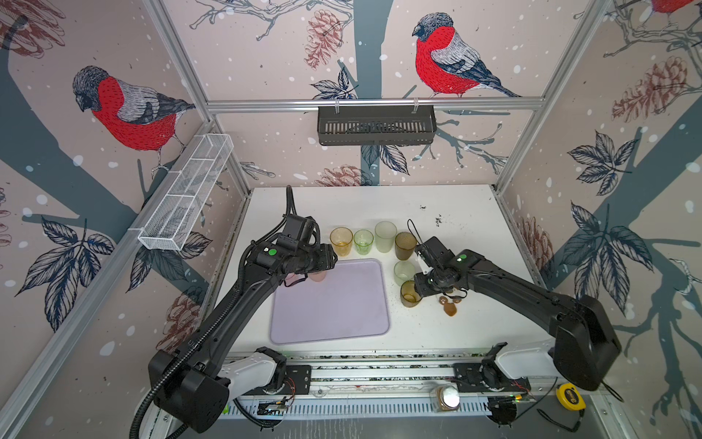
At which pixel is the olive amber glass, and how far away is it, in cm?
(409, 297), 89.8 cm
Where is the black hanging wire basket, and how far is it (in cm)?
(338, 125), 95.2 cm
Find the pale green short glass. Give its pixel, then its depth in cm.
(403, 270), 93.6 cm
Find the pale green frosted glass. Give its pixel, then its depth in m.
(385, 231), 0.949 m
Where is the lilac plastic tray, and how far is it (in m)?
(352, 300), 0.891 m
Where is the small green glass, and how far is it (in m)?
(363, 238), 0.997 m
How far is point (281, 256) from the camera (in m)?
0.521
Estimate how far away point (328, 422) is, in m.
0.686
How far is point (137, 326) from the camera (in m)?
0.667
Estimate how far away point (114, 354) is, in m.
0.605
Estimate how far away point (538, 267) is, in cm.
100.8
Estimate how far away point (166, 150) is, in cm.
78.2
